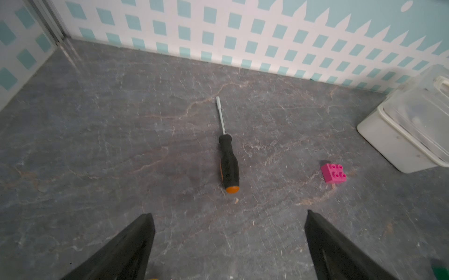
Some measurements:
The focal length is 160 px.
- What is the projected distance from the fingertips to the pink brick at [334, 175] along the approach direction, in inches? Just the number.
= 6.6
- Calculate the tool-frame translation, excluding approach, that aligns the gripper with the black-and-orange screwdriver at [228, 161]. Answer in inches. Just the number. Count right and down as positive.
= 0.1, 2.4
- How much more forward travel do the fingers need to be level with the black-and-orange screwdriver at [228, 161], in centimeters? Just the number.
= 14.9
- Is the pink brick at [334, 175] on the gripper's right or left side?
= right
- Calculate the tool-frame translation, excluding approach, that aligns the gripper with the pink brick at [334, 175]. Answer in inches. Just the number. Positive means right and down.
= 8.0, 4.1
